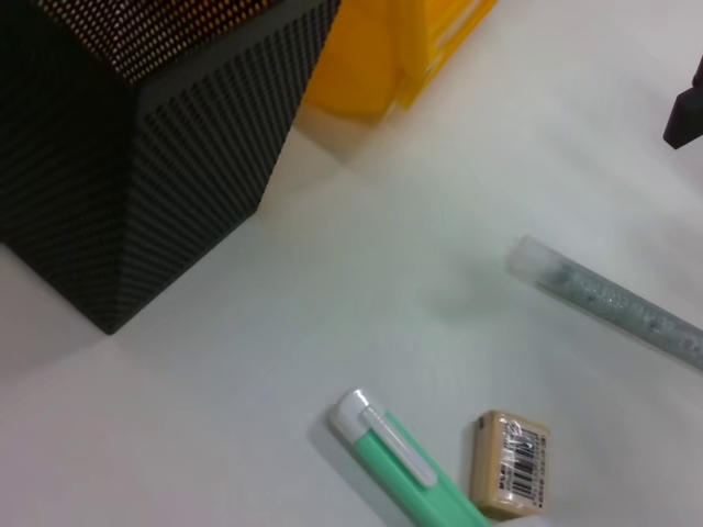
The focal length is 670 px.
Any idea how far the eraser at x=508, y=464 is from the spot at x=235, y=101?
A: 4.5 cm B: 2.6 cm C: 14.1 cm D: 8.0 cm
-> C: 14.1 cm
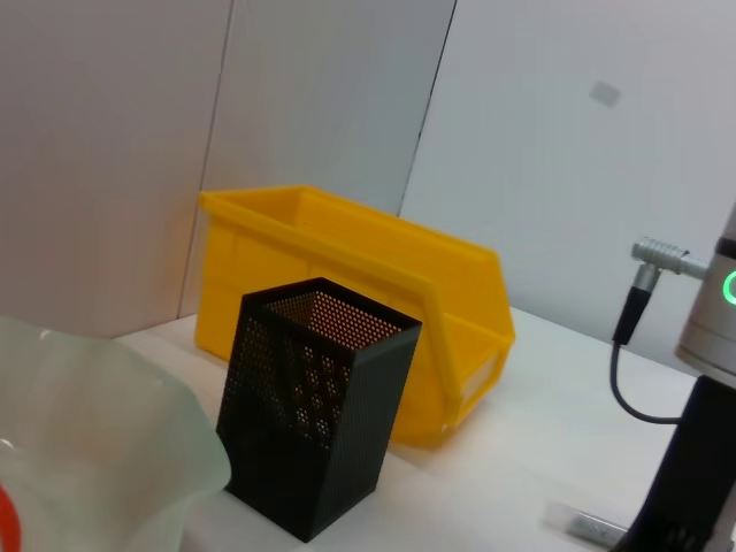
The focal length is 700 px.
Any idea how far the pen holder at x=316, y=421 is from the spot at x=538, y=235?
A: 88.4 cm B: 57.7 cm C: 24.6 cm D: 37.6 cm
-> B: 57.7 cm
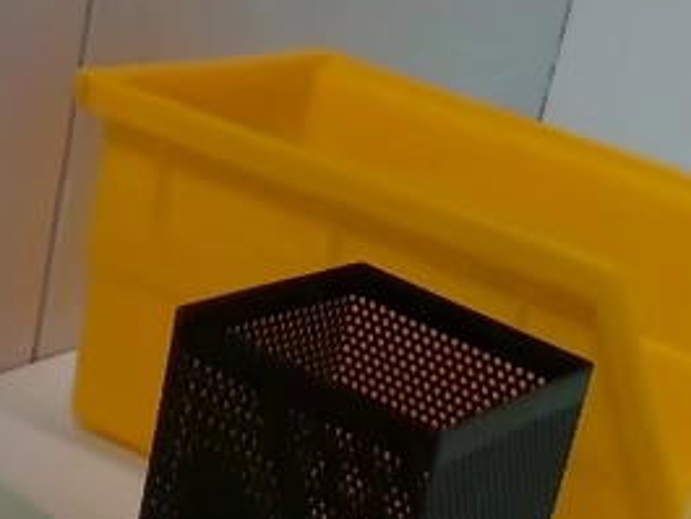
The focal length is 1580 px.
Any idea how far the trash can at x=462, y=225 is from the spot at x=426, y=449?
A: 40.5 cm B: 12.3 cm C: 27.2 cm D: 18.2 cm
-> B: 12.3 cm
